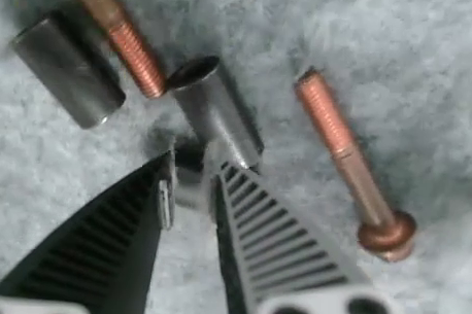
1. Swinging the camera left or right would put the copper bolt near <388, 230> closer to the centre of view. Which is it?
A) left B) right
B
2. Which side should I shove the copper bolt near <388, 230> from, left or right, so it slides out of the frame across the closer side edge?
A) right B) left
B
